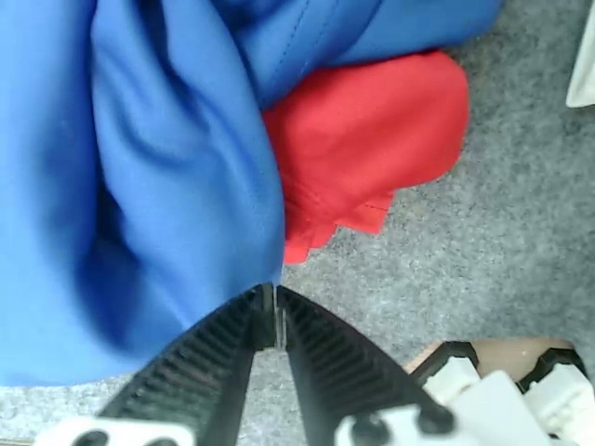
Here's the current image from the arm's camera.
**Distance of the red shirt at pixel (372, 139) from the lens?**
0.129 m

**What's the z-distance of the blue shirt at pixel (122, 167) from the camera?**
0.107 m

**How much farther into the scene does the spot at pixel (462, 344) lie than the spot at pixel (351, 426)?**
0.139 m

**Distance, the blue shirt at pixel (122, 167) to the spot at pixel (161, 418)?**
0.061 m

**How far is the spot at pixel (381, 230) to the red shirt at pixel (372, 139)?**
0.064 m

**Give the depth of the spot at pixel (212, 356) relative to the camera.**
0.095 m

**the depth at the spot at pixel (276, 212)?**
0.122 m

